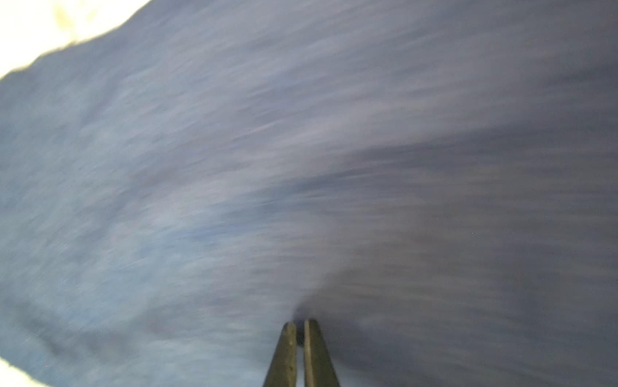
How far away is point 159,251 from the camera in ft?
0.409

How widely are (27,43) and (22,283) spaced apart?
0.543 feet

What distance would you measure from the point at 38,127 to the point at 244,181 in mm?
175

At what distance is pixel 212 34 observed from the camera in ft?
0.368

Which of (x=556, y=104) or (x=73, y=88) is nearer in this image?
(x=556, y=104)

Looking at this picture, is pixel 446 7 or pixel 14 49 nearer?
pixel 446 7

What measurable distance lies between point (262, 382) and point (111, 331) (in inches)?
4.03

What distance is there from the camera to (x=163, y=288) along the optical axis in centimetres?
12.4

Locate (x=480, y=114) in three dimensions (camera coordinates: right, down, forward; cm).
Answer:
(5.5, -2.4, 8.1)

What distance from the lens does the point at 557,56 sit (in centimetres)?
7.5

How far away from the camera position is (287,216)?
0.336 feet

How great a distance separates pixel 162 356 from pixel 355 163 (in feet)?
0.437

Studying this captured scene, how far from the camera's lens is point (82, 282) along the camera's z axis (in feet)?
0.492

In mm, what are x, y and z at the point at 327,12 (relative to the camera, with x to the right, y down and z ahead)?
(7, -65, 95)

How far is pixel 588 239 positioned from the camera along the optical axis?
0.074 meters

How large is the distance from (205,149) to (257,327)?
79 mm

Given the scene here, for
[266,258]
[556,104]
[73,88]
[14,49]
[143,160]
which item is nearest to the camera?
[556,104]

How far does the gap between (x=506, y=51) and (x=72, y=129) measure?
0.224m

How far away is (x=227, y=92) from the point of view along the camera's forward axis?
0.110 m

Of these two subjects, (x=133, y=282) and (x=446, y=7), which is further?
(x=133, y=282)

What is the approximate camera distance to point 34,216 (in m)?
0.168

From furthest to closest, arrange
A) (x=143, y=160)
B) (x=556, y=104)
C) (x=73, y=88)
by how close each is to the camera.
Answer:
(x=73, y=88), (x=143, y=160), (x=556, y=104)

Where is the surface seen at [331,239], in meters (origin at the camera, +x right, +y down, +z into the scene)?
(0.009, 0.017, 0.097)
